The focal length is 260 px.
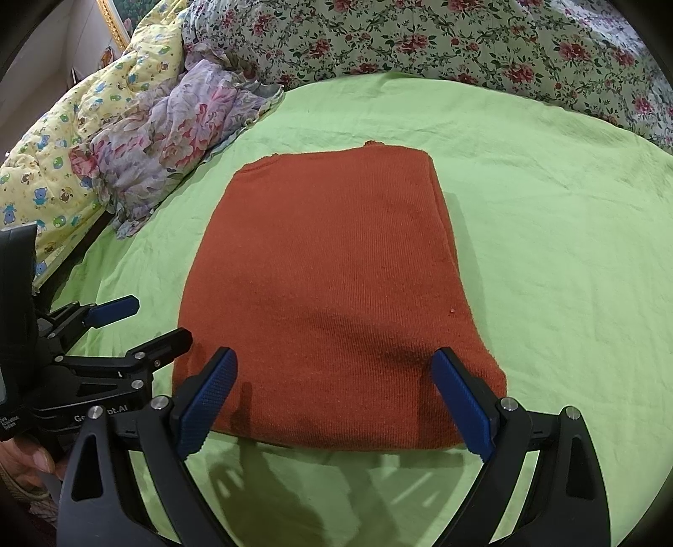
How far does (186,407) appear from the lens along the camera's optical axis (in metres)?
0.068

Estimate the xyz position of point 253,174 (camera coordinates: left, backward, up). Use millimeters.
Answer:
(94, -273, 123)

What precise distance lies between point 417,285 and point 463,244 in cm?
9.9

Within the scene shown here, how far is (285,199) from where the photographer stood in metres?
0.222

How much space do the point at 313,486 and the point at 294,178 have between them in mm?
261

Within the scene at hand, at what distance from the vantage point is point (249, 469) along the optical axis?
0.151m

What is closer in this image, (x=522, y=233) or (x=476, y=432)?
(x=476, y=432)

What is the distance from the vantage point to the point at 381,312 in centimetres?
14.3

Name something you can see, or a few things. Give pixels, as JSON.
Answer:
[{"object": "yellow printed quilt", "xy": [63, 168]}]

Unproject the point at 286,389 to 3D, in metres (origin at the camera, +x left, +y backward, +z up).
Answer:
(0.029, -0.145, -0.065)

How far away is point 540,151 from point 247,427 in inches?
17.16

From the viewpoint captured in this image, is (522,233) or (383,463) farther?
(522,233)

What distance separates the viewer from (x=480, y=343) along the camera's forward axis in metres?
0.122

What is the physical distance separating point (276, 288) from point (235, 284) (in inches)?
1.55

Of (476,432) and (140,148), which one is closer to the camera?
(476,432)

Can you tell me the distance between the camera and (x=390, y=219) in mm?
175

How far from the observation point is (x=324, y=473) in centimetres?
14.4

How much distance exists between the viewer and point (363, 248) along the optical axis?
0.169m
